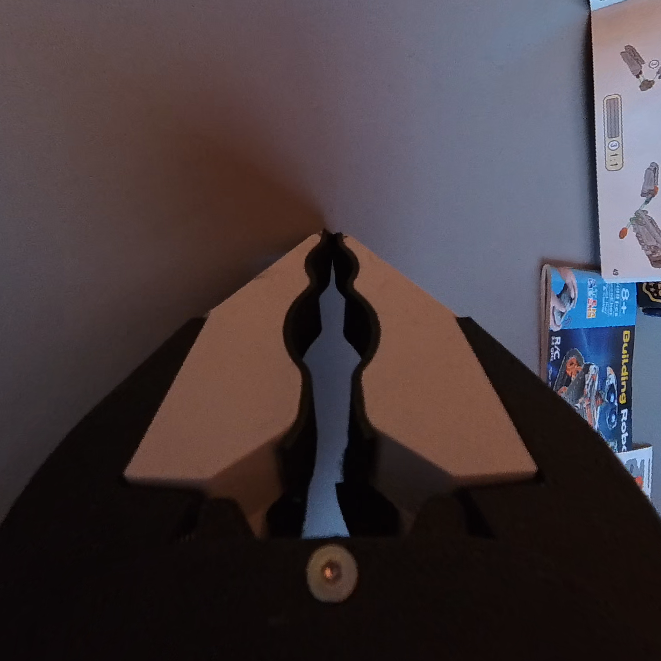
How much is the distance from the blue toy box at (588,364) to the table at (102,7)? No need to be exact.
=> 30 centimeters
how far away is the blue toy box at (588,364) from the camera in this shot
No need to be exact.
=> 28 centimeters
Find the depth of the table at (102,7). No need to be exact.
=> 10 centimeters
Which is farther from the spot the photo was taken from, pixel (69,517) or pixel (146,12)?
=> pixel (146,12)
Tell me if pixel (128,504) is nearer to the camera than 3.7 centimeters.
=> no
